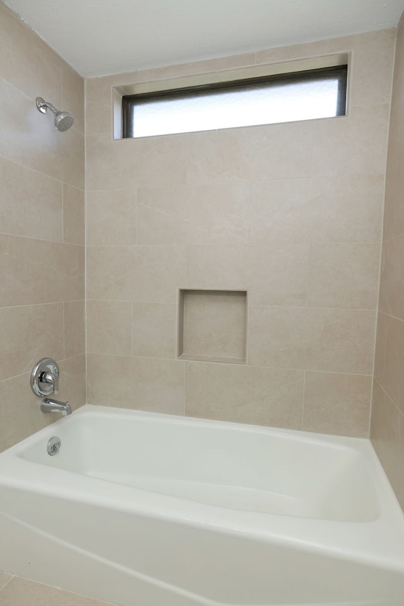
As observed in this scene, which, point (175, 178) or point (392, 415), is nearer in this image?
point (392, 415)

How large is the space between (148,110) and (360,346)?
181 centimetres

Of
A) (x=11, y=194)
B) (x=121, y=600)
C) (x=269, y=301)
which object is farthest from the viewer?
(x=269, y=301)

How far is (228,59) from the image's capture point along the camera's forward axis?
1.76m

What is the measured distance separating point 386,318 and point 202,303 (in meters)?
0.96

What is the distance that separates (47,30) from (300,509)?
2.62 metres

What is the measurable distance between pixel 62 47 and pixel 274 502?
2.57 meters

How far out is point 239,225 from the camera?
70.6 inches

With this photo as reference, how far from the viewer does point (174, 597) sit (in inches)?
44.9

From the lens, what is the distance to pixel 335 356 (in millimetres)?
1724

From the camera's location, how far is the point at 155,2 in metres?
1.42

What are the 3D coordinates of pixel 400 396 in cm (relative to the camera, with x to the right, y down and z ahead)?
(73, 34, 122)

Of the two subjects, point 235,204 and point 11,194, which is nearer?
point 11,194

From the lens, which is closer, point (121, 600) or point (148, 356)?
point (121, 600)

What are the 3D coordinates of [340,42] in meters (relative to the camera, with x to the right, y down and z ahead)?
(0.67, -1.26, 1.61)

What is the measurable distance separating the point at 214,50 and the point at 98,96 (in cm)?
72

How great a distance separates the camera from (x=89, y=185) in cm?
201

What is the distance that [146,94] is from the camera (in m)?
1.99

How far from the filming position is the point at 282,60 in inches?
66.4

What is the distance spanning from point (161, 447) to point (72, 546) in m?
0.71

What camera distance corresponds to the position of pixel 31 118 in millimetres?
1597

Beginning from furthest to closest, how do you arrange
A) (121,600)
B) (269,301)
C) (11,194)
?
(269,301) → (11,194) → (121,600)

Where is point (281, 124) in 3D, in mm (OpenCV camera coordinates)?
(409, -918, 1706)
